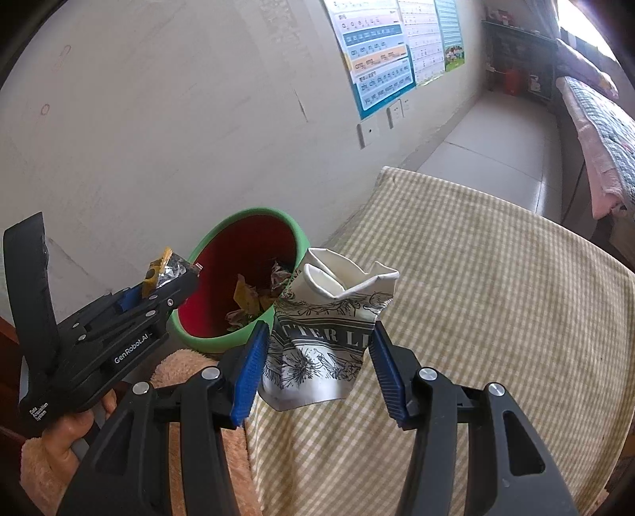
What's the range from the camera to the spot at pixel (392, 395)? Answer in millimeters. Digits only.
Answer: 77
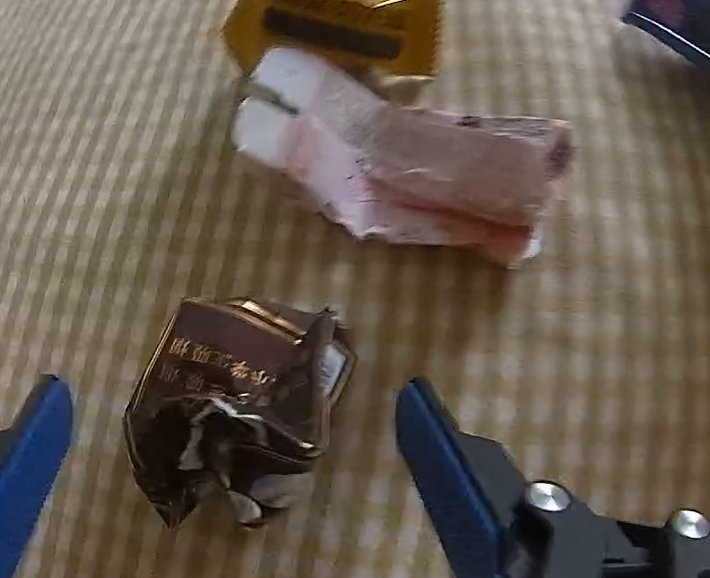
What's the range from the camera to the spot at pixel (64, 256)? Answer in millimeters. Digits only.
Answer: 176
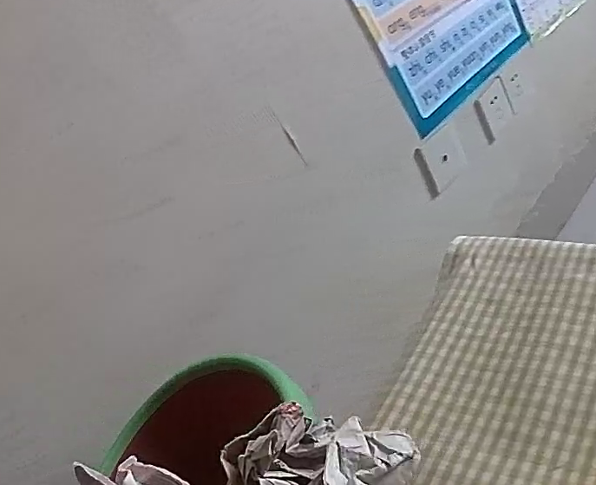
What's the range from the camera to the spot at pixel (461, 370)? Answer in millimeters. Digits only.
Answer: 351
